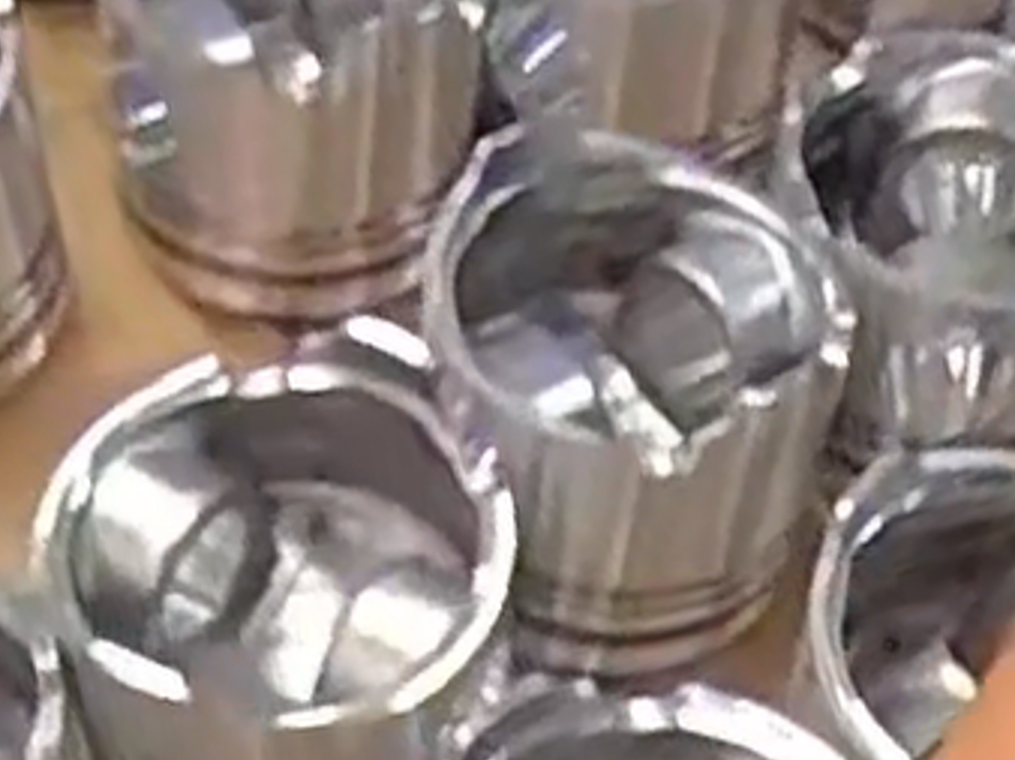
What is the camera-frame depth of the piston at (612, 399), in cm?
50.9
